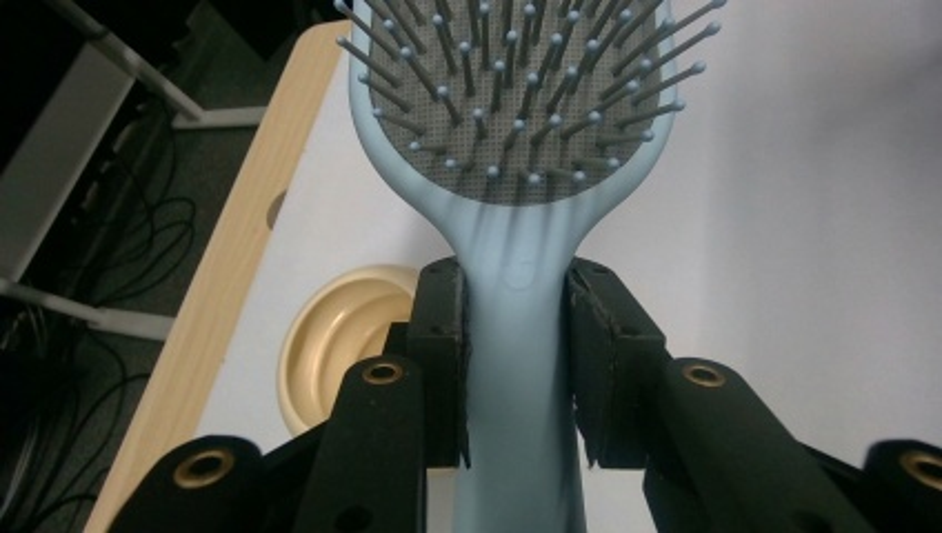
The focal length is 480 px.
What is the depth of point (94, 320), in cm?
140.3
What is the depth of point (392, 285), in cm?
24.4
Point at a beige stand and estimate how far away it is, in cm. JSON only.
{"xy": [334, 334], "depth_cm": 26.9}
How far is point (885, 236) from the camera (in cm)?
26.6
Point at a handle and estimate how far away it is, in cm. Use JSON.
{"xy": [518, 334], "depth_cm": 8.1}
